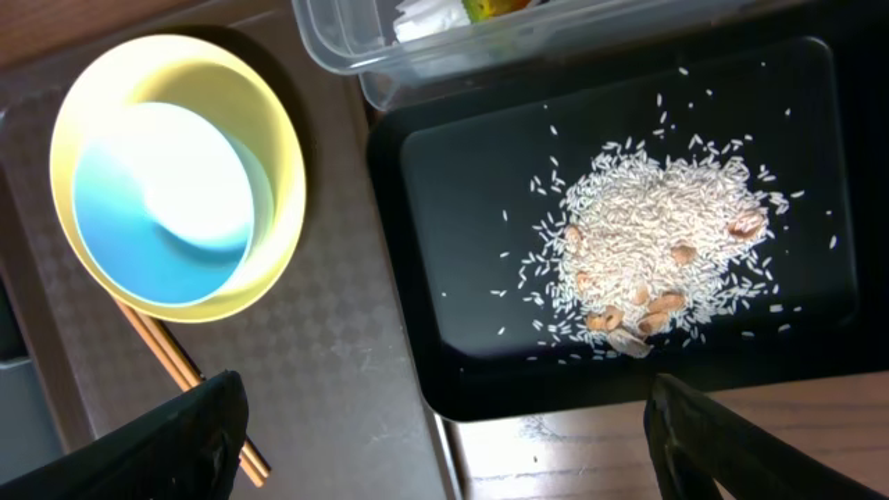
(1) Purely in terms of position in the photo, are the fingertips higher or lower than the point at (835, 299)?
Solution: Lower.
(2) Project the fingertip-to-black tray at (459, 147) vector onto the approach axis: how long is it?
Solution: 0.209 meters.
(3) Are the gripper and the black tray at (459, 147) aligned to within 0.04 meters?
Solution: Yep.
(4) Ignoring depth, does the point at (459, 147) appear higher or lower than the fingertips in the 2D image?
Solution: Higher.
